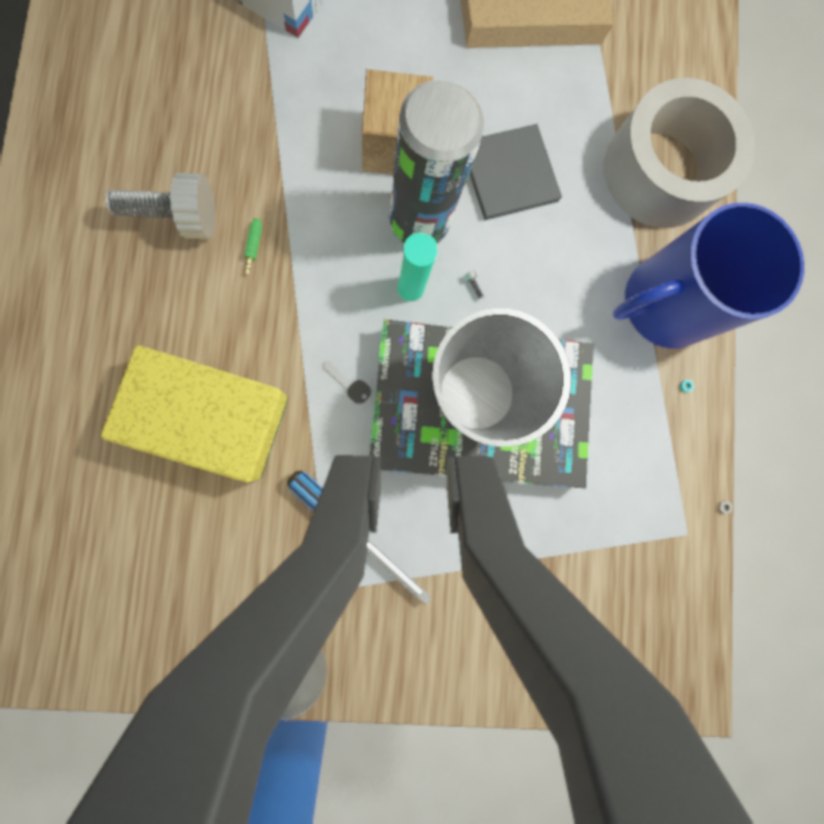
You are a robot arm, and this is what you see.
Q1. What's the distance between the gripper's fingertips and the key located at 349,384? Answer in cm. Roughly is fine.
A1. About 31 centimeters from the key located at 349,384.

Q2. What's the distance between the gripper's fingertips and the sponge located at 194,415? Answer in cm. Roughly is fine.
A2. About 30 centimeters from the sponge located at 194,415.

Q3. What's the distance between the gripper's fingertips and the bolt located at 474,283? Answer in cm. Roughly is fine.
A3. About 34 centimeters from the bolt located at 474,283.

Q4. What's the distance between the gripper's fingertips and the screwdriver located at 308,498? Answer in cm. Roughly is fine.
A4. About 29 centimeters from the screwdriver located at 308,498.

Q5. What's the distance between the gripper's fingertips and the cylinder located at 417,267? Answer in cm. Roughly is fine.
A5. About 27 centimeters from the cylinder located at 417,267.

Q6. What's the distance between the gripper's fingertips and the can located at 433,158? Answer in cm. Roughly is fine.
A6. About 25 centimeters from the can located at 433,158.

